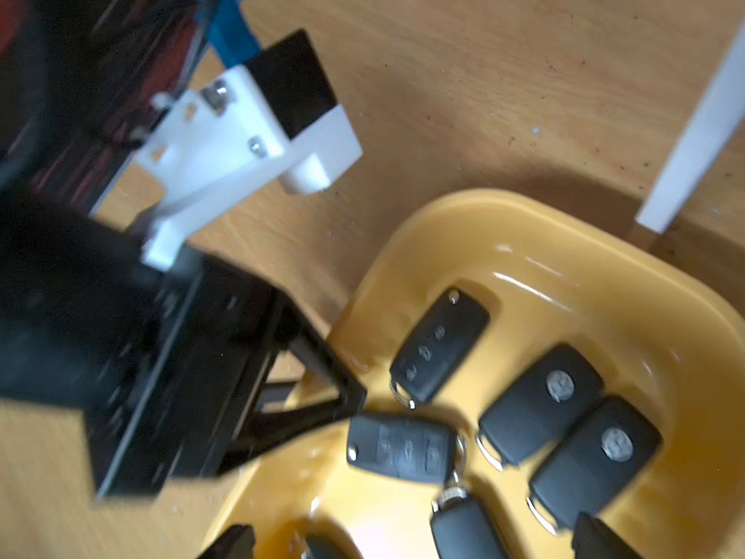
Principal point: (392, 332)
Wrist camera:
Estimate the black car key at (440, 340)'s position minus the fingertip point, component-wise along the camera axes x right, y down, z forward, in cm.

[2.0, -4.5, 11.7]

